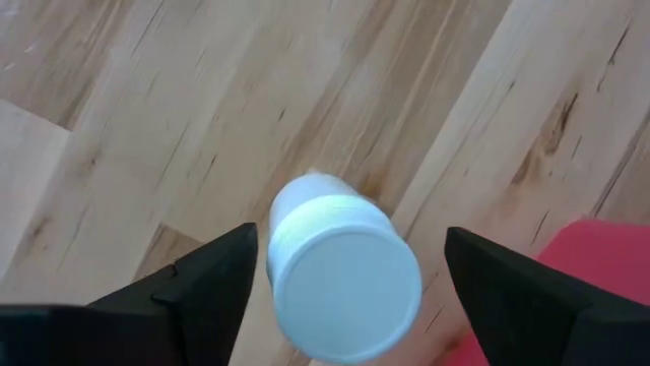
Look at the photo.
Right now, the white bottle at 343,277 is 3.5 centimetres from the gripper tips.
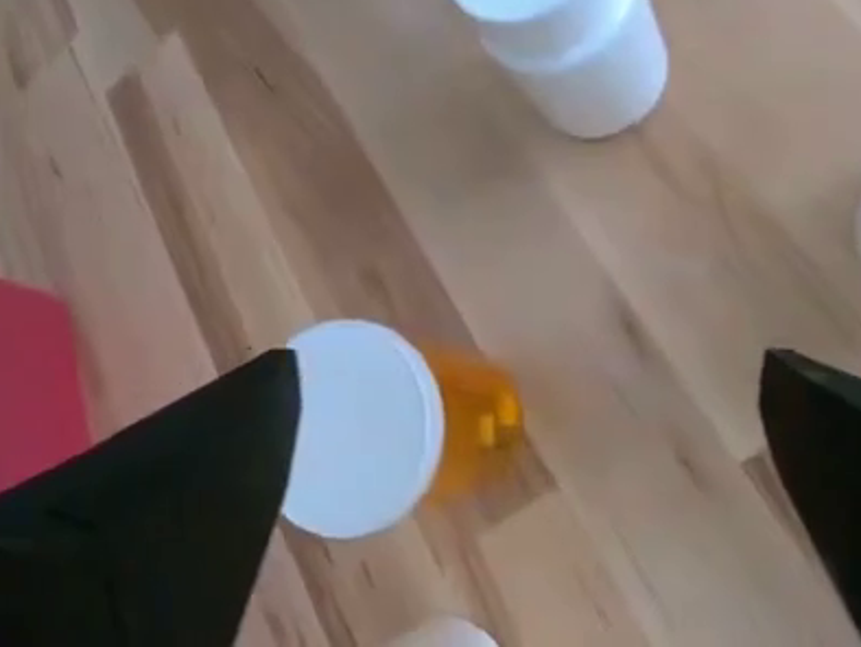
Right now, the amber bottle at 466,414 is 7.6 centimetres from the gripper tips.
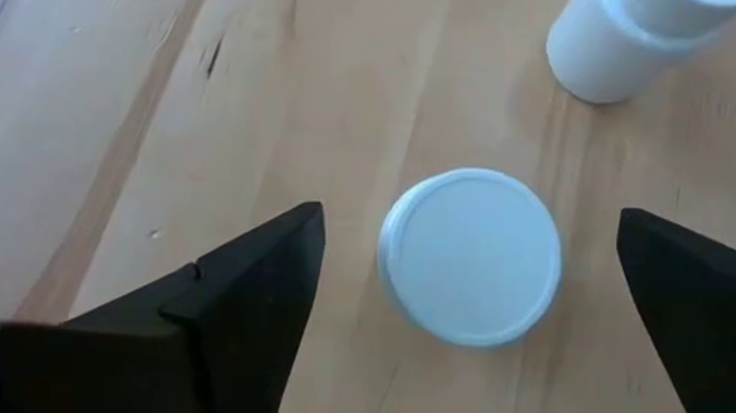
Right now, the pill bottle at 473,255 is 1.4 centimetres from the gripper tips.
